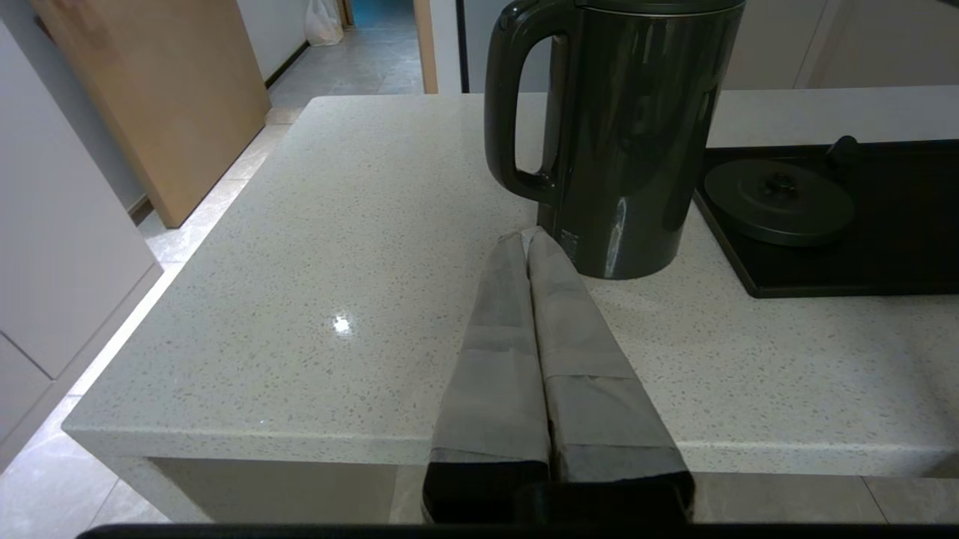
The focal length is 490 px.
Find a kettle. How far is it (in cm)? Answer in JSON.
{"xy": [640, 49], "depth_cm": 31.0}
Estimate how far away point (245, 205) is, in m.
0.556
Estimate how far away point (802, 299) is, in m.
0.418
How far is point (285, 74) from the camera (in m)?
2.802
